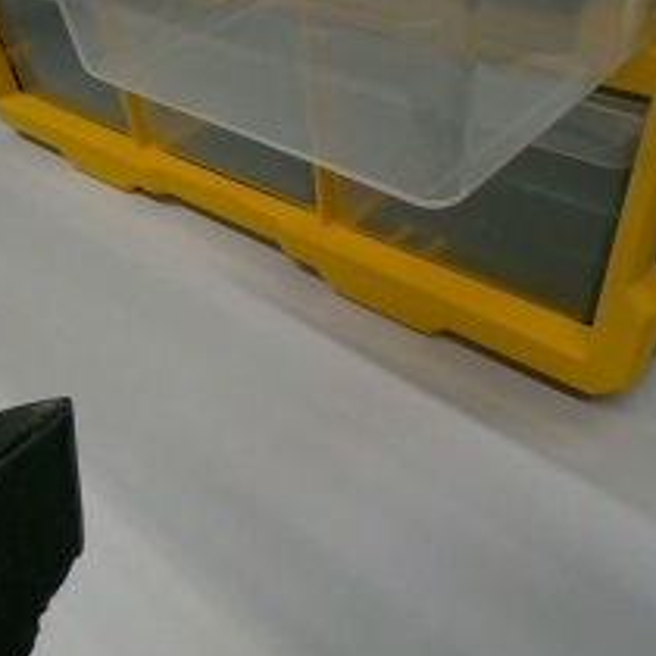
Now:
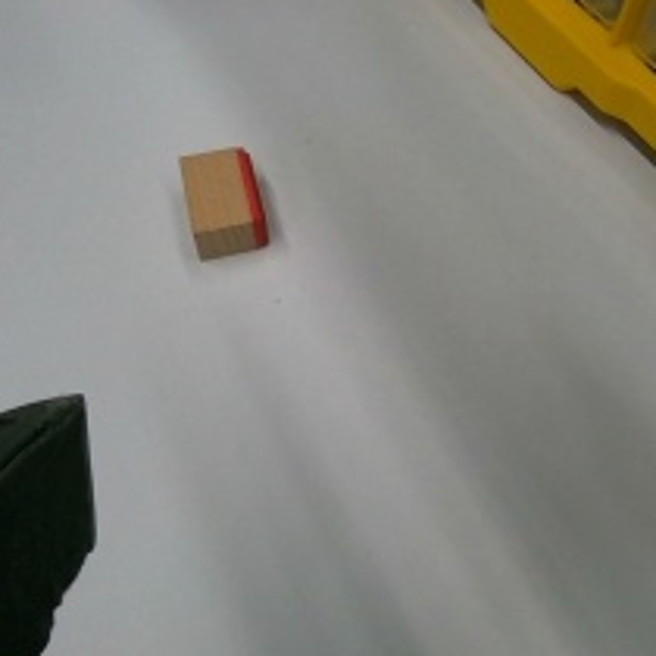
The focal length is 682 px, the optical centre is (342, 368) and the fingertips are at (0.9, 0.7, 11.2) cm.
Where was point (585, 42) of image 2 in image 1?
[121, 150]
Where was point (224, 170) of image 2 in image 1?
out of view
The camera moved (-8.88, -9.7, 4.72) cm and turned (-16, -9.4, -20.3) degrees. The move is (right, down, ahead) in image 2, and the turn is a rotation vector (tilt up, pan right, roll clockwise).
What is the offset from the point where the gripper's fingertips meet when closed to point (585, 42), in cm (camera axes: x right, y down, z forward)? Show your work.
Match in image 1: (121, 150)
Lens distortion: small
With the camera's turn undone = (121, 150) rotated by (16, 9.4, 20.3) degrees = (348, -127)
Parallax in x = 348 − 585 = -237 px
Pixels from centre = 348 − 342 = 6 px
Depth = (focal length × move right − pixels from centre × move ahead) ÷ parallax = (682 × (-8.88) − 6 × 4.72) ÷ (-237) = (-6056.16 − 28.32) ÷ (-237) = -6084.48 ÷ (-237) = 25.7 cm
Right of the camera ≈ 9.3 cm
Down from the camera ≈ -12.4 cm
Offset = (right, down, depth) − fingertips = (9.3, -12.4, 25.7) − (0.9, 0.7, 11.2) = (8.4, -13.1, 14.5) cm
Is that point where the fingertips would close? no
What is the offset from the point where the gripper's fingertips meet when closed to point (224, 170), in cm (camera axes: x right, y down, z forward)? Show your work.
Match in image 1: out of view, so can't triangulate
Depth by eye ≈ 23.5 cm
Right of the camera = (x − centre x) × depth ÷ focal length = (224 − 342) × 23.5 ÷ 682 = -4.1 cm
Down from the camera = (y − centre y) × depth ÷ focal length = (170 − 368) × 23.5 ÷ 682 = -6.8 cm
Offset = (right, down, depth) − fingertips = (-4.1, -6.8, 23.5) − (0.9, 0.7, 11.2) = (-5.0, -7.5, 12.3) cm
Is that point where the fingertips would close? no
